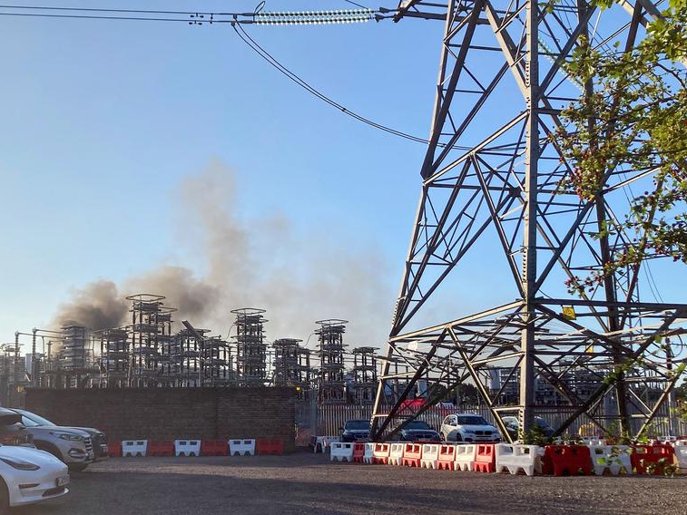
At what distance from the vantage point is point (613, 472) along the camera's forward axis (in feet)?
61.1

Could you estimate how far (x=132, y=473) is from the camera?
69.5 ft

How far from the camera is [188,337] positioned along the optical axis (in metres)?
45.1

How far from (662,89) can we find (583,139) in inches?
28.6

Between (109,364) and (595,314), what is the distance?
105 feet

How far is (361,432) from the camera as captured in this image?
3438 cm

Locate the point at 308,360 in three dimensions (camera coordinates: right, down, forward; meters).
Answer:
(-2.06, 5.98, 48.43)

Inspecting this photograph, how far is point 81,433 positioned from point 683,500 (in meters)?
14.1

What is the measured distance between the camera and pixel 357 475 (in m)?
19.2

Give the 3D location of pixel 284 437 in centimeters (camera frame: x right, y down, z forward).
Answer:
(-249, 760, 3517)

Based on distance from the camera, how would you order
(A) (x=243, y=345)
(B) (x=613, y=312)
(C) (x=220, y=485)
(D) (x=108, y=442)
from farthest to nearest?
(A) (x=243, y=345) → (D) (x=108, y=442) → (B) (x=613, y=312) → (C) (x=220, y=485)

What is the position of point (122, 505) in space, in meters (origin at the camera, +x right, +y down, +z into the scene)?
(-3.51, 3.95, 13.25)

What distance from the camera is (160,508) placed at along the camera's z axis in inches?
499

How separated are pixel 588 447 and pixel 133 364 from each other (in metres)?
29.9

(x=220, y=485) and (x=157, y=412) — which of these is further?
(x=157, y=412)

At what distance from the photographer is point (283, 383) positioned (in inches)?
1823

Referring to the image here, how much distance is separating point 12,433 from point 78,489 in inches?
132

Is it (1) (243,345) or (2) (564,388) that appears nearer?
(2) (564,388)

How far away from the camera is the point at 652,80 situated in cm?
673

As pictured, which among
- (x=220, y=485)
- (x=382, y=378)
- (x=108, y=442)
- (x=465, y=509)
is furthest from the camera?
(x=108, y=442)

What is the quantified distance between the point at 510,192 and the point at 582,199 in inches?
624

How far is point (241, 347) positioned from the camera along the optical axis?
43.2m

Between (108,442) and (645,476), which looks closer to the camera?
(645,476)
